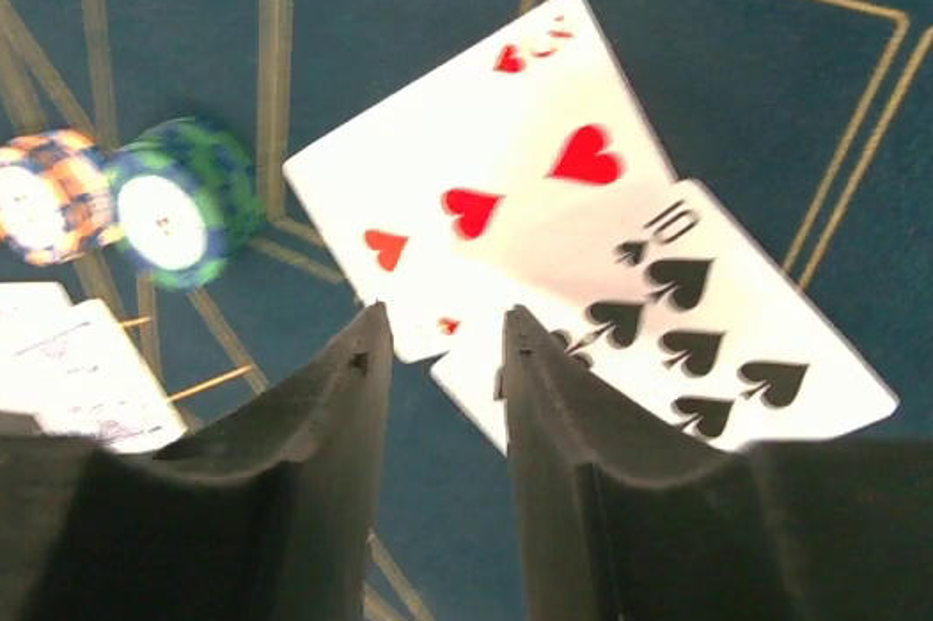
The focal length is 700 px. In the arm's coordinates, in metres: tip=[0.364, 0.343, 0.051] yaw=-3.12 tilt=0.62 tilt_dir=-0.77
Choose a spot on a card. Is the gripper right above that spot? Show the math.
Card: at (417, 178)
Where the gripper would land: (488, 274)
Error right in the picture ≈ -0.019 m
Error up in the picture ≈ 0.021 m
Picture right, in the arm's axes = (cos(yaw), sin(yaw)) = (cos(-3.12), sin(-3.12)) = (-1.000, -0.022)
Picture up, in the arm's axes = (-sin(yaw), cos(yaw)) = (0.022, -1.000)
Move = error right * picture right + error up * picture up = -0.019 * (-1.000, -0.022) + 0.021 * (0.022, -1.000) = (0.019, -0.021) m
Target = tip + move = (0.364, 0.343) + (0.019, -0.021) = (0.383, 0.322) m
Distance to move = sqrt(0.019^2 + (-0.021)^2) = 0.028 m
Lined up (within 0.02 m)? 0.028 >= 0.02, so no
